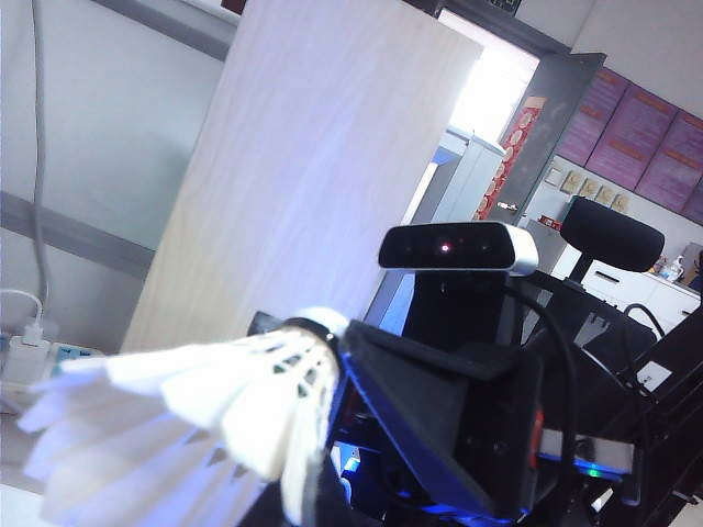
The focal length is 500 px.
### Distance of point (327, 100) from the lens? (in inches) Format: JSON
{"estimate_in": 16.5}

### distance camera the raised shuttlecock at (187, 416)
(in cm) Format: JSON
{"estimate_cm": 8.5}

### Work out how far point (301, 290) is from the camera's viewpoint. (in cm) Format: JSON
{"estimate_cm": 48.4}

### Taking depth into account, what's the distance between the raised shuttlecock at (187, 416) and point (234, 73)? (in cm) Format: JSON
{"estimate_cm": 38.0}

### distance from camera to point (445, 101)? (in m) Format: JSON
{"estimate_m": 0.426}

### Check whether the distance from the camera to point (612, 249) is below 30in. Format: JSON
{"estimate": false}

